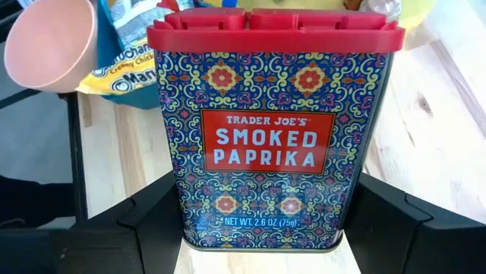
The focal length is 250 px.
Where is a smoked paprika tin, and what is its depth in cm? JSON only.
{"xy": [272, 74], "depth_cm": 6.0}
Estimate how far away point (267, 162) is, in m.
0.074
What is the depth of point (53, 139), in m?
1.468
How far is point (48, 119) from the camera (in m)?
1.522
